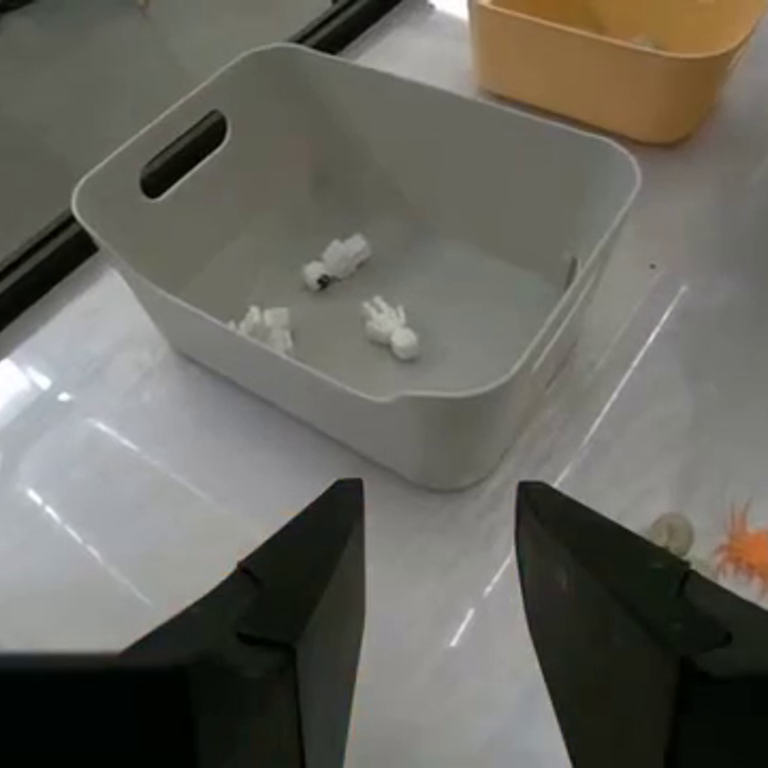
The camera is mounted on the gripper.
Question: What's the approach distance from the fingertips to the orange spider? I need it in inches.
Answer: around 4.7 inches

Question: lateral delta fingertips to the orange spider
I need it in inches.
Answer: right: 4.9 inches

